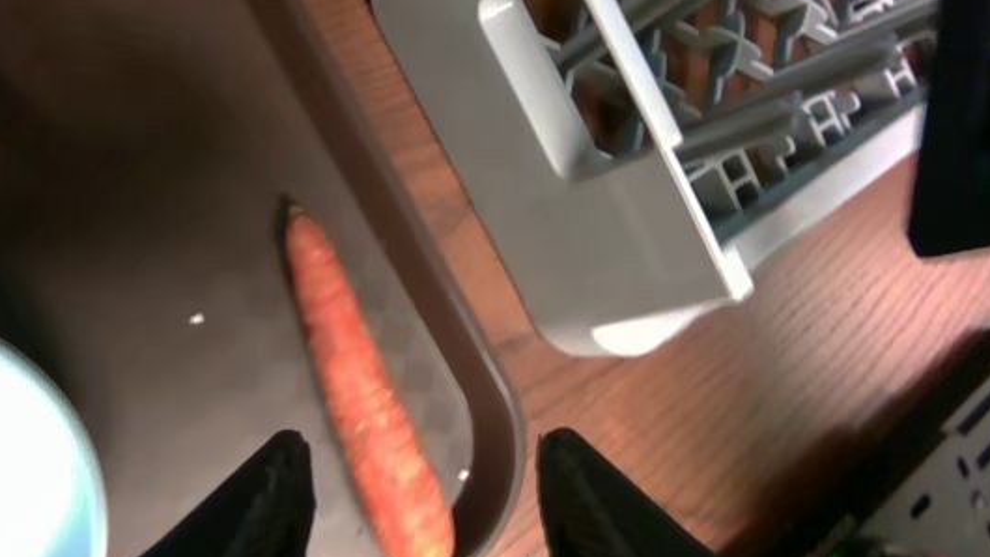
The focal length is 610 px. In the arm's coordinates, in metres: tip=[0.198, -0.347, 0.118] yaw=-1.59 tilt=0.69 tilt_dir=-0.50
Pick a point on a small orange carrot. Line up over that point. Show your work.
Small orange carrot: at (363, 400)
Where the gripper would land: (285, 391)
Gap right in the image: about 0.022 m
Gap up in the image: about -0.002 m
Image right, in the arm's axes = (cos(yaw), sin(yaw)) = (cos(-1.59), sin(-1.59)) = (-0.019, -1.000)
Image up, in the arm's axes = (-sin(yaw), cos(yaw)) = (1.000, -0.019)
Move = gap right * image right + gap up * image up = 0.022 * (-0.019, -1.000) + (-0.002) * (1.000, -0.019) = (-0.002, -0.022) m
Goal = tip + move = (0.198, -0.347) + (-0.002, -0.022) = (0.196, -0.369) m
Length of the move = sqrt((-0.002)^2 + (-0.022)^2) = 0.022 m
Lined up before the move (within 0.02 m)? 0.022 >= 0.02, so no
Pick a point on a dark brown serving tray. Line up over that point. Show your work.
Dark brown serving tray: at (462, 359)
Where the gripper would land: (285, 391)
Gap right in the image: about 0.064 m
Gap up in the image: about 0.011 m
Image right, in the arm's axes = (cos(yaw), sin(yaw)) = (cos(-1.59), sin(-1.59)) = (-0.019, -1.000)
Image up, in the arm's axes = (-sin(yaw), cos(yaw)) = (1.000, -0.019)
Move = gap right * image right + gap up * image up = 0.064 * (-0.019, -1.000) + 0.011 * (1.000, -0.019) = (0.010, -0.064) m
Goal = tip + move = (0.198, -0.347) + (0.010, -0.064) = (0.208, -0.411) m
Length of the move = sqrt(0.010^2 + (-0.064)^2) = 0.065 m
Lined up before the move (within 0.02 m)? 0.065 >= 0.02, so no
